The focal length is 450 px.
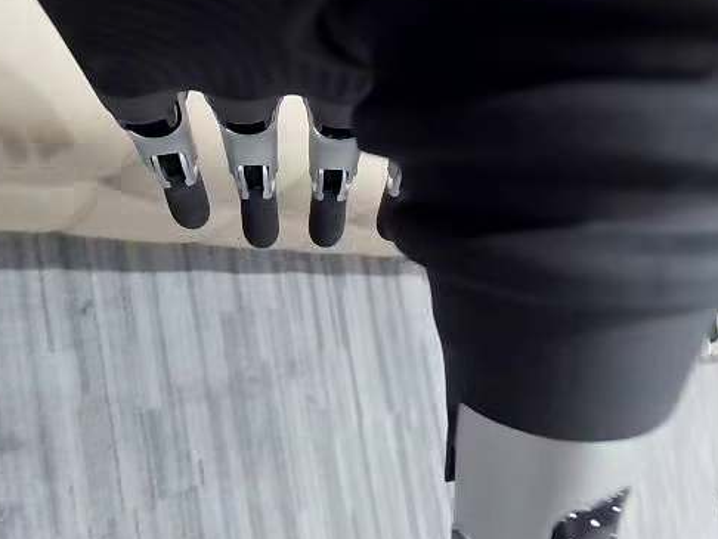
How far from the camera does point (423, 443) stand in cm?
105.4

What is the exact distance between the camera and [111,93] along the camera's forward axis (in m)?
0.096

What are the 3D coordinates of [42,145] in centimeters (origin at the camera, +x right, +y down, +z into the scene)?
(-24.4, -9.5, 34.2)

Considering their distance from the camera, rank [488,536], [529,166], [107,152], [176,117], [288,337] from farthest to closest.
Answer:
1. [288,337]
2. [107,152]
3. [176,117]
4. [488,536]
5. [529,166]

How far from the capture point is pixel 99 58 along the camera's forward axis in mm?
83

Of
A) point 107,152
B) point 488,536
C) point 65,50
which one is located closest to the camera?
point 488,536

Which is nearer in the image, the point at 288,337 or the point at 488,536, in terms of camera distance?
the point at 488,536

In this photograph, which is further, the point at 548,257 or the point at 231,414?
the point at 231,414

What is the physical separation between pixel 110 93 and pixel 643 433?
0.117m

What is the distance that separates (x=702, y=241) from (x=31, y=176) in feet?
1.572

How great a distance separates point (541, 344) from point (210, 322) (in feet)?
2.440

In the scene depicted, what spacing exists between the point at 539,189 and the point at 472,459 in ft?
0.156

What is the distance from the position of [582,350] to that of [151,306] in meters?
0.715

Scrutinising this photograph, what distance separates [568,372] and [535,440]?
0.042ft

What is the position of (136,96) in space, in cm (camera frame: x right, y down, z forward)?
(-4.8, -3.7, 9.6)

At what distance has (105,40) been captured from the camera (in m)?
0.078

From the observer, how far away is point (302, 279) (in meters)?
0.896

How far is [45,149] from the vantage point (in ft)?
1.149

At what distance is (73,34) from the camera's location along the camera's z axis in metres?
0.078

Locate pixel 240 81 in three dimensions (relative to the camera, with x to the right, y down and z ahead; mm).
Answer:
(-23, -36, 87)

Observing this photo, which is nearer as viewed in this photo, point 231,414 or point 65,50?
point 65,50

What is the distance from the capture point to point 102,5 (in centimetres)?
6.9

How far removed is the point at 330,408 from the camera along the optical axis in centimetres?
88.0
